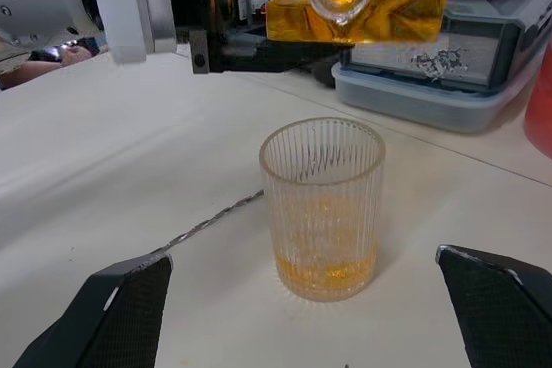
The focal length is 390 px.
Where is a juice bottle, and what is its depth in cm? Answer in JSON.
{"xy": [331, 20], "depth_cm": 17.5}
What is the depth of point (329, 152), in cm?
24.1
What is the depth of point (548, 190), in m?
0.30
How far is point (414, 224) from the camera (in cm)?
29.1
